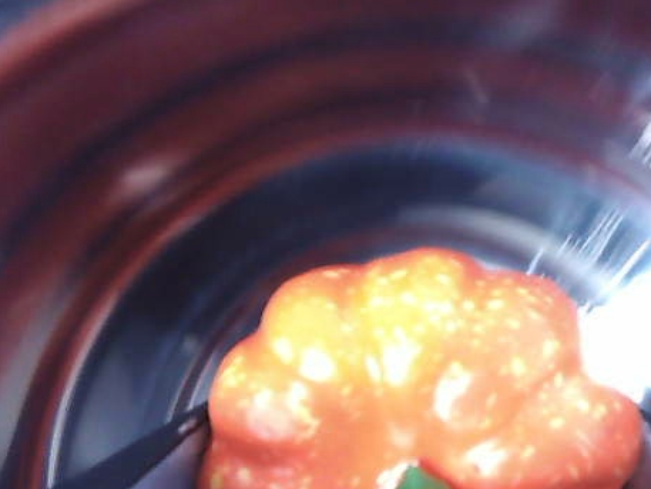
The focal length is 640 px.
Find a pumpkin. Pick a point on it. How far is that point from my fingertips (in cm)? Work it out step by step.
Where the fingertips would meet: pixel (416, 418), depth ~ 13.4 cm
Pumpkin: pixel (420, 409), depth ~ 10.3 cm
Ahead = object depth - fingertip depth = 10.3 - 13.4 = -3.1 cm
Right of the fingertips ~ 0.1 cm
Down from the fingertips ~ -0.7 cm
Total distance = sqrt(ahead**2 + right**2 + down**2) = sqrt((-3.1)**2 + 0.1**2 + (-0.7)**2) = 3.2 cm
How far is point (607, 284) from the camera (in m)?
0.179
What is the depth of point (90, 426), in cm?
17.3
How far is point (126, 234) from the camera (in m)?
0.167
